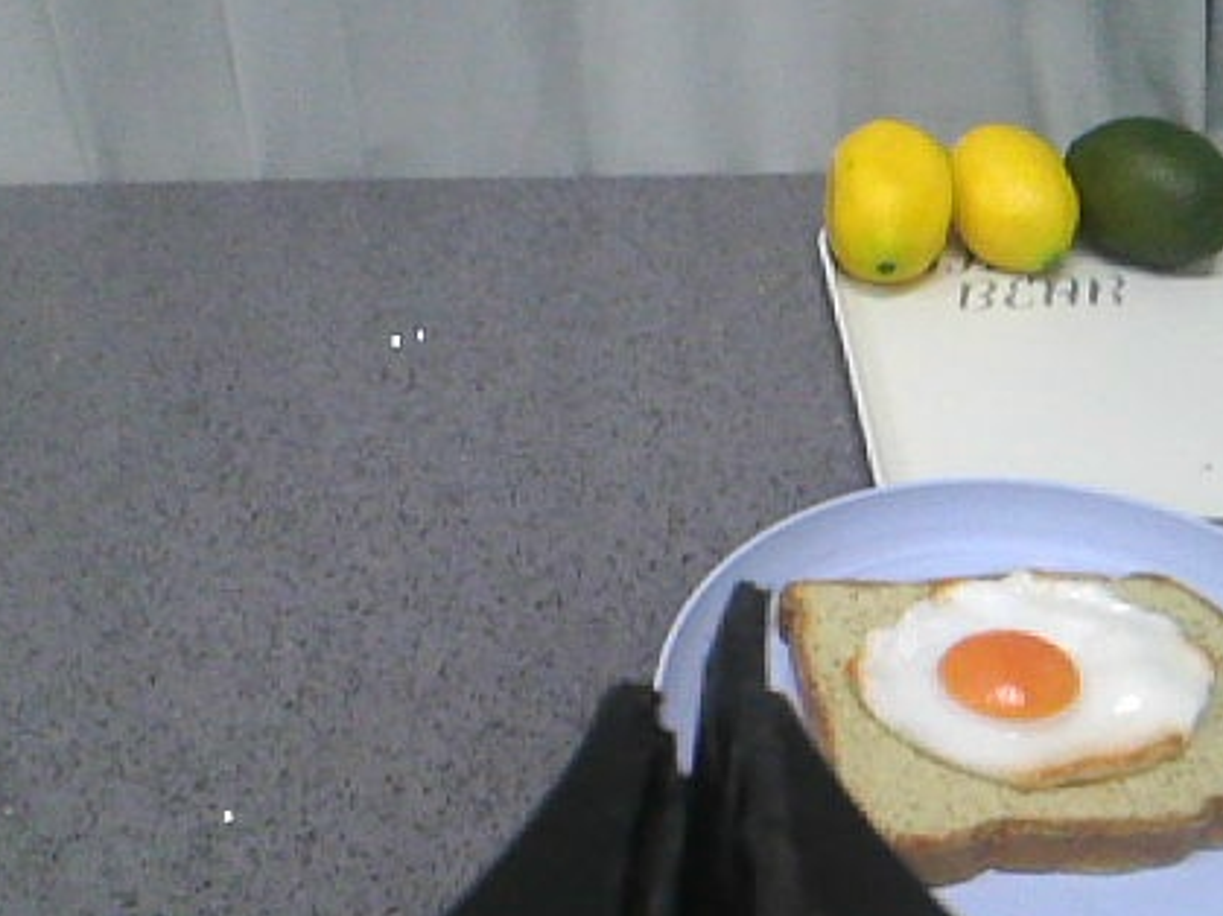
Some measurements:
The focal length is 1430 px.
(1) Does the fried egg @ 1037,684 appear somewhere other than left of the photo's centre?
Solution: yes
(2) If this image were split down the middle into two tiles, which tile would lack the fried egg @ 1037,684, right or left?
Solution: left
